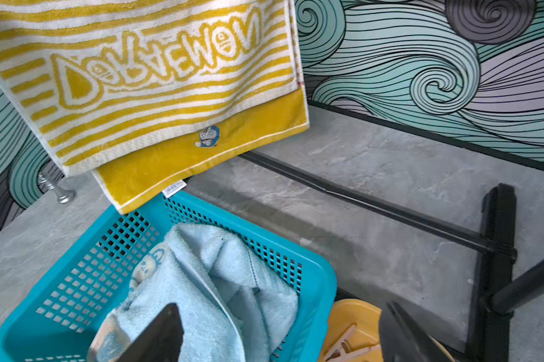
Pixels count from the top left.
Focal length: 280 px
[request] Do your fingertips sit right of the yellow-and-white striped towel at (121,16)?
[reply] yes
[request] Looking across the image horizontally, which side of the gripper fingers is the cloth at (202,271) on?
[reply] left
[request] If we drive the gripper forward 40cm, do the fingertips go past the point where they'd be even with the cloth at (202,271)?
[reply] yes
